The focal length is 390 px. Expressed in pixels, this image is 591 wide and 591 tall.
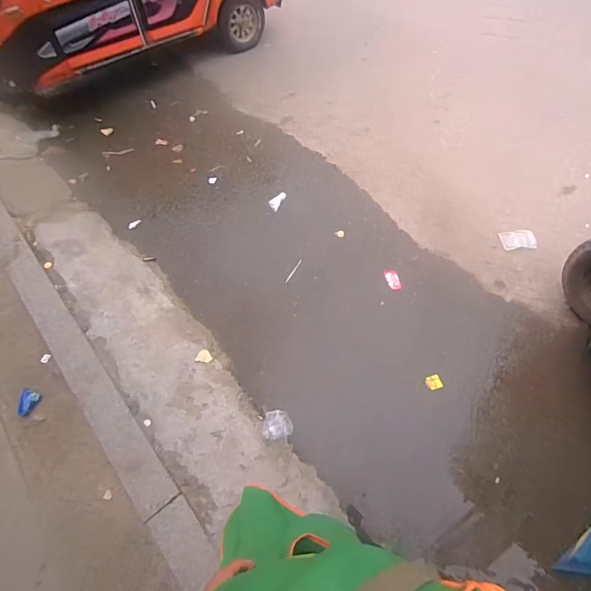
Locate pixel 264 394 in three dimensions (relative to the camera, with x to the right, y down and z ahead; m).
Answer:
(-0.131, 0.420, 1.629)

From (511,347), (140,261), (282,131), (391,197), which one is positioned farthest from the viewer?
(282,131)

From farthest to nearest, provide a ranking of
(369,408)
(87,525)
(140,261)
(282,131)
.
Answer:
(282,131)
(140,261)
(369,408)
(87,525)

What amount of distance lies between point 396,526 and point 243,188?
189.9 centimetres

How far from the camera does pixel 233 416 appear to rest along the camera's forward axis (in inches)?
60.05

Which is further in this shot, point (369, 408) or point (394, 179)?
point (394, 179)

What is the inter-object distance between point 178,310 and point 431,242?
4.476ft

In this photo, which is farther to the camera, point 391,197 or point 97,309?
point 391,197

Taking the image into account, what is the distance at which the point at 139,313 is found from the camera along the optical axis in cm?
175.9

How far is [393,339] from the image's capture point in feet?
5.782

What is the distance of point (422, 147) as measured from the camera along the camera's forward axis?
2.527 m

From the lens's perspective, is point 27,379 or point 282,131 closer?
point 27,379

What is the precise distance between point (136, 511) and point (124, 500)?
0.181 feet

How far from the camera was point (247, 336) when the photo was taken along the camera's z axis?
182.5 centimetres

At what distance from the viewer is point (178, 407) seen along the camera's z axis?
58.12 inches

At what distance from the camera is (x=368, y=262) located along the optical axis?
2.007m

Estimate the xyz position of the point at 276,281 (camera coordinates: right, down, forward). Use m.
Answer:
(-0.099, -0.072, 1.986)

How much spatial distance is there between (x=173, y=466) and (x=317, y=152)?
198.4 centimetres

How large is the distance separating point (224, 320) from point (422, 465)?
1.056 meters

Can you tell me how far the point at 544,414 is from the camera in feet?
5.205

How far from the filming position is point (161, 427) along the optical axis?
141.9 centimetres

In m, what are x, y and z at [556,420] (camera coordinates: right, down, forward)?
(1.070, 0.514, 1.582)

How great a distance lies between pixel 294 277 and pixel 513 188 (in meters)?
1.448
